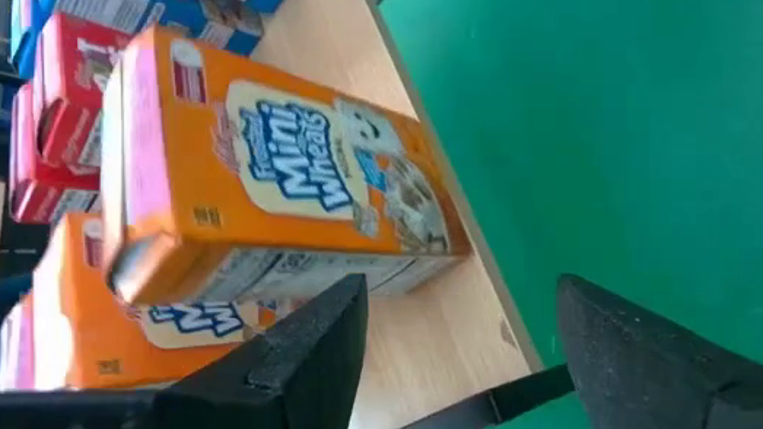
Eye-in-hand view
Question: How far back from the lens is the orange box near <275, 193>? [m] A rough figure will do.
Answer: 0.14 m.

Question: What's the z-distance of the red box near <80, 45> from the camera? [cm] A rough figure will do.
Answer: 24 cm.

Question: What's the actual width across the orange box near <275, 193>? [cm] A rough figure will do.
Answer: 8 cm.

